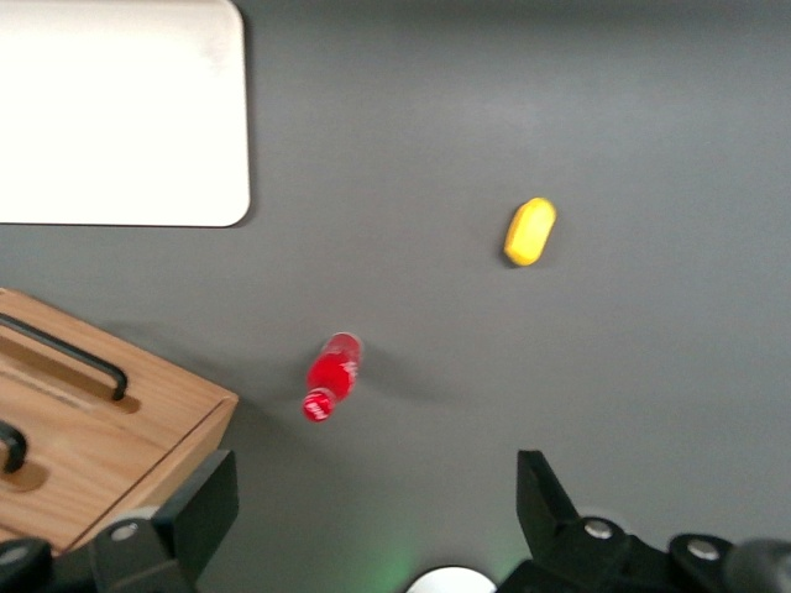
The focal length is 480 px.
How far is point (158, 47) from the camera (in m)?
0.566
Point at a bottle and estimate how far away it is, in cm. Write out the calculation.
Location: (334, 371)
Edges: (311, 364), (351, 389)
Size in pixels = sqrt((351 - 311)^2 + (389 - 364)^2) = 47 px
Real size: about 5.3 cm
Distance from the camera = focal length * real size / size in pixels = 480 * 5.3 / 47 = 54.1 cm
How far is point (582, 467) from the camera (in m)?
0.672
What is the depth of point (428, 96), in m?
0.578
